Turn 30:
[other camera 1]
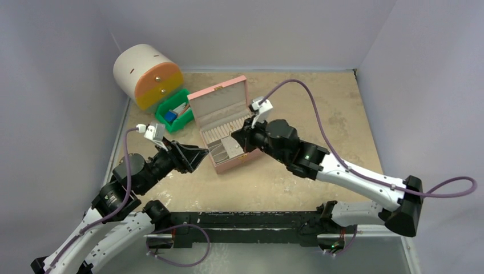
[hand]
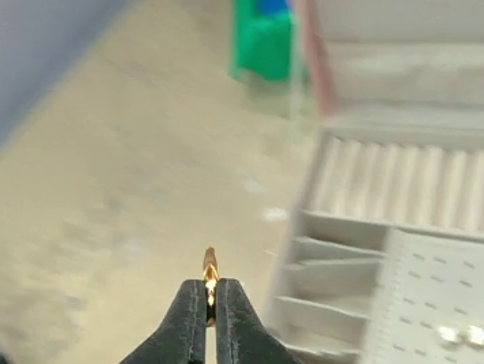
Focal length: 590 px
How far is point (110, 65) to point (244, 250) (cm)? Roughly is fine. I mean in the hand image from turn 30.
29 centimetres
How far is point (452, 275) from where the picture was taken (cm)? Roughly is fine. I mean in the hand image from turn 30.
34 centimetres
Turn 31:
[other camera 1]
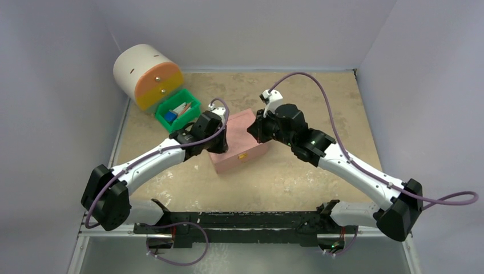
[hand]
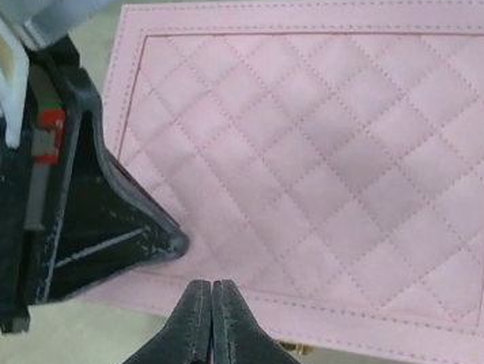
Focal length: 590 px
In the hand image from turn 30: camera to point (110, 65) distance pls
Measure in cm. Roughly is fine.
65 centimetres
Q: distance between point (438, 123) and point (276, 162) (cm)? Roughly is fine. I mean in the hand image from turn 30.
16 centimetres
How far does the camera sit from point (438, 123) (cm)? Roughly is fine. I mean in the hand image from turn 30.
38 centimetres
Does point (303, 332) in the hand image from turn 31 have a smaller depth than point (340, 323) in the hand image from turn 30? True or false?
true
